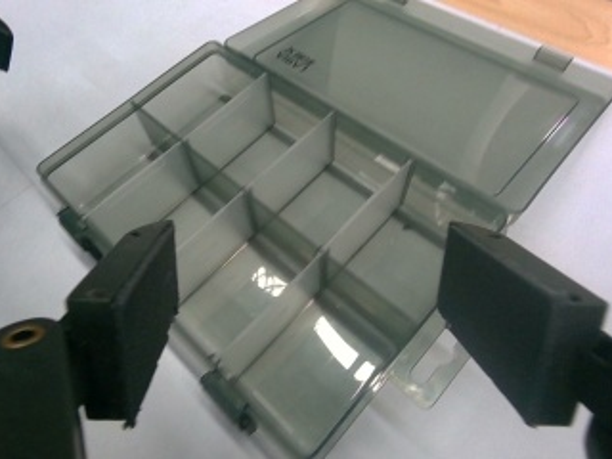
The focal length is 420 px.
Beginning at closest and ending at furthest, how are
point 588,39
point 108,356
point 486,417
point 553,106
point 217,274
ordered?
point 108,356 < point 486,417 < point 217,274 < point 553,106 < point 588,39

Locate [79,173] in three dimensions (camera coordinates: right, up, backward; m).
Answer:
(-0.130, 0.032, -0.227)

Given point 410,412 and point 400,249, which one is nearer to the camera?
point 410,412

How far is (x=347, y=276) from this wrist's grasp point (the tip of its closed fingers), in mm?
70

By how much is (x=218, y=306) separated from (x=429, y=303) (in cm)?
10.4

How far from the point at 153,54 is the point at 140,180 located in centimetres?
15.7

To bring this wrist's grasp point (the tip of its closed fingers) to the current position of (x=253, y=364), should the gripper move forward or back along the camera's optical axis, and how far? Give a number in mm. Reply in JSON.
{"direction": "forward", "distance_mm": 83}

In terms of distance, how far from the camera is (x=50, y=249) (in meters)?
0.23

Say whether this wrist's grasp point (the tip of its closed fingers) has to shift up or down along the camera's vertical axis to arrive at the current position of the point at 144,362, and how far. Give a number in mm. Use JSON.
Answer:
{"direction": "down", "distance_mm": 18}

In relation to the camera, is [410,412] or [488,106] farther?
[488,106]

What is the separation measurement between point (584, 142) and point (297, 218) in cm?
17.1

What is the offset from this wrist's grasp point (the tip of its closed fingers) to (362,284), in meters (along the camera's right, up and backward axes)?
(0.024, -0.016, -0.061)

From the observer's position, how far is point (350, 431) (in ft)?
0.60

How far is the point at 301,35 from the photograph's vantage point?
30.7 centimetres

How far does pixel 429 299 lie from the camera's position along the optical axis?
0.21 m

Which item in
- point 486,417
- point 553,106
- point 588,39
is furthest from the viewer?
point 588,39

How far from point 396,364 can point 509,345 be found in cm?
7.9

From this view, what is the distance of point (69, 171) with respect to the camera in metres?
0.22

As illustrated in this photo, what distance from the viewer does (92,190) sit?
242mm

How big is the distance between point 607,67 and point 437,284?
0.715 ft

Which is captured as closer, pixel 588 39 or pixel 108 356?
pixel 108 356

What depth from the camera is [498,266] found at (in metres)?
0.09

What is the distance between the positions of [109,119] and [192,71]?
57mm

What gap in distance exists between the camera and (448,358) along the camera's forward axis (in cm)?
16.2

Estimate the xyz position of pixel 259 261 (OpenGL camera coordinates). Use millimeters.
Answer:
(-25, -17, -221)

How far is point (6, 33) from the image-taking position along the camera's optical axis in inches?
7.15

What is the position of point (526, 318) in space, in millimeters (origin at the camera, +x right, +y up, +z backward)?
(39, -16, -77)
